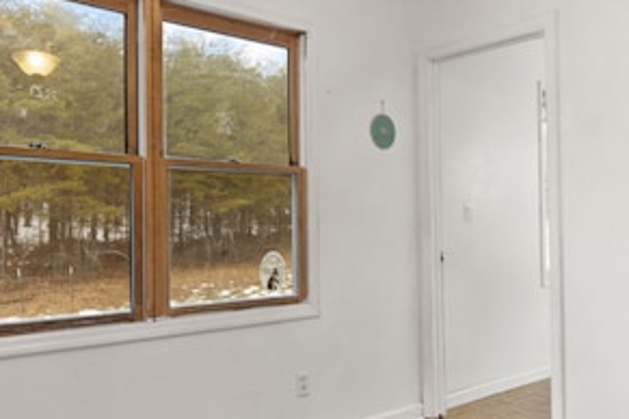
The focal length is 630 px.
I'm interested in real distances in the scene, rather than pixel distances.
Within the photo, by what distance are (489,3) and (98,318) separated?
8.24ft

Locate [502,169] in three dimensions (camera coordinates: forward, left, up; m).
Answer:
(4.20, -1.26, 0.26)

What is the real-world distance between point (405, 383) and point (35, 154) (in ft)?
7.70

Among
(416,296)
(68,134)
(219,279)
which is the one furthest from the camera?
(416,296)

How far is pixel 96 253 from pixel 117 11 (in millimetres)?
1020

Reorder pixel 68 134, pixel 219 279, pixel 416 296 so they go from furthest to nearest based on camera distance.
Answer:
pixel 416 296
pixel 219 279
pixel 68 134

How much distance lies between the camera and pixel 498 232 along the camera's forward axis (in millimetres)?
4147

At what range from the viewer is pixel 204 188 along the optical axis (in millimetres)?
2916

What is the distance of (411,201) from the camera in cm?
371

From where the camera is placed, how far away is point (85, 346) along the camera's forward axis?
2456 mm

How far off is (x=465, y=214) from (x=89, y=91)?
236cm

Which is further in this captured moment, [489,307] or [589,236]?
[489,307]

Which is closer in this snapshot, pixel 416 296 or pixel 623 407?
pixel 623 407

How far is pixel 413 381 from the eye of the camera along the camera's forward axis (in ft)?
12.0

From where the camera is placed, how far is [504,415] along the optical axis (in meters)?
3.67

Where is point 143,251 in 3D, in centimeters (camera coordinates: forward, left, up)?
(267, 73, -19)

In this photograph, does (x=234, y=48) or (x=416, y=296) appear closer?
(x=234, y=48)

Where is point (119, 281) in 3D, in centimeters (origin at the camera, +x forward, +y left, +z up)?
(263, 82, -31)

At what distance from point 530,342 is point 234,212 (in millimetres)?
2518

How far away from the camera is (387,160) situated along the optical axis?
3.60 m

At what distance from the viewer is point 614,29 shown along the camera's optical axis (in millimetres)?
2850

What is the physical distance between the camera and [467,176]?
156 inches

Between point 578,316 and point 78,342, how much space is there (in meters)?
2.24
